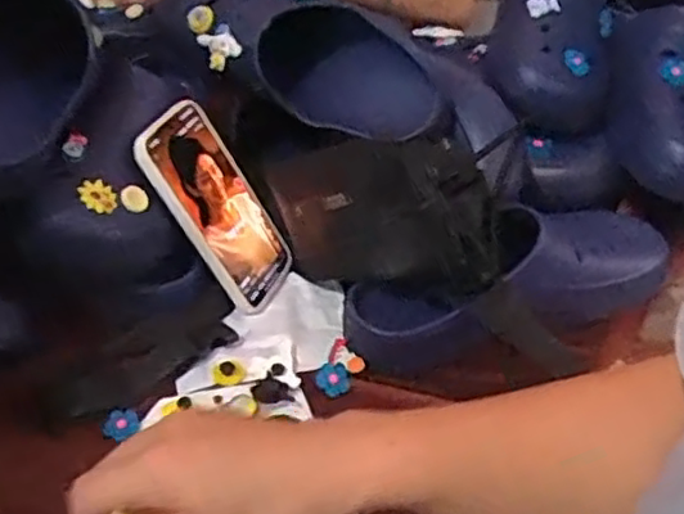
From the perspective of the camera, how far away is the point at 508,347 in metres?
0.594

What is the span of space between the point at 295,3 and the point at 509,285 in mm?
304

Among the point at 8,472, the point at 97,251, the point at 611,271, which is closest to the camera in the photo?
the point at 8,472

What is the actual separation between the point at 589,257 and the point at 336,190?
0.199 metres

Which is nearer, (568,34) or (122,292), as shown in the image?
(122,292)

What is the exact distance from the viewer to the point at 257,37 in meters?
0.675

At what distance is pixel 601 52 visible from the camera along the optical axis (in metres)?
0.737

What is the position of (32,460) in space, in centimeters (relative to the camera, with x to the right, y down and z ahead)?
(-20.6, 13.6, 52.1)

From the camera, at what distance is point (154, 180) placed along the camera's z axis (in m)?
0.597

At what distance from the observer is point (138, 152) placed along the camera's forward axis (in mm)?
594

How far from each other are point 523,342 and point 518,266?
0.056 meters

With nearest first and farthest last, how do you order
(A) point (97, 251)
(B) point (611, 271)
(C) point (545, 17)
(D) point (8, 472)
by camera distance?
(D) point (8, 472), (A) point (97, 251), (B) point (611, 271), (C) point (545, 17)

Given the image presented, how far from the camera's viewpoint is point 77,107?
0.577 m

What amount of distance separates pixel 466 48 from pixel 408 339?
42.3 centimetres

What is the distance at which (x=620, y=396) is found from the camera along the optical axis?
1.355ft

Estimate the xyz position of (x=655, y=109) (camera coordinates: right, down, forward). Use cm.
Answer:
(27.9, -13.2, 74.6)

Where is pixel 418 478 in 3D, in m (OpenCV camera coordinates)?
(0.035, 0.103, 0.374)

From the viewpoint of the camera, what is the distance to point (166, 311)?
612mm

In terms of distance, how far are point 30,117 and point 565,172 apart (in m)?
0.466

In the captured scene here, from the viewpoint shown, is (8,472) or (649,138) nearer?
(8,472)

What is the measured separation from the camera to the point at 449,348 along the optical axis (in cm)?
59.0

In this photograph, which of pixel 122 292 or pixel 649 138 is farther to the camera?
pixel 649 138

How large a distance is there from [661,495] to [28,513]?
1.264 feet
